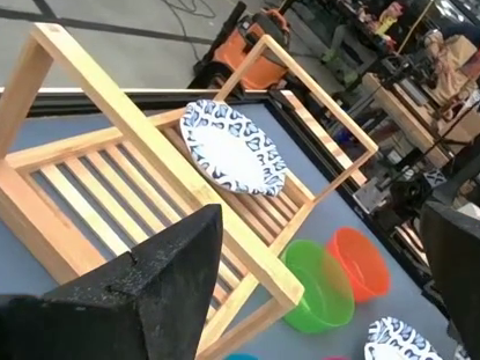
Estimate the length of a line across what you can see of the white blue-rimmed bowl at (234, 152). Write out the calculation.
Physical size ≈ 18.5 cm
Edges: (185, 111), (279, 191)
Size in the image = sqrt((279 - 185)^2 + (191 - 111)^2) = 123 px
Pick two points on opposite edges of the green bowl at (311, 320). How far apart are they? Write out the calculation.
Physical size ≈ 11.6 cm
Edges: (316, 244), (319, 332)
Size in the image = sqrt((319 - 316)^2 + (332 - 244)^2) = 88 px
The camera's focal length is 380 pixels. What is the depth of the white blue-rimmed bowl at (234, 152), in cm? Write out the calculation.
Depth = focal length * physical size / size in the image = 380 * 18.5 / 123 = 57.2 cm
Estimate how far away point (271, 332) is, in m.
0.439
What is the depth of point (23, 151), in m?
0.354
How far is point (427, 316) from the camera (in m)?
0.705
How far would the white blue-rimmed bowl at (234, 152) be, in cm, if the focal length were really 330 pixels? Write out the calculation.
Depth = focal length * physical size / size in the image = 330 * 18.5 / 123 = 49.6 cm
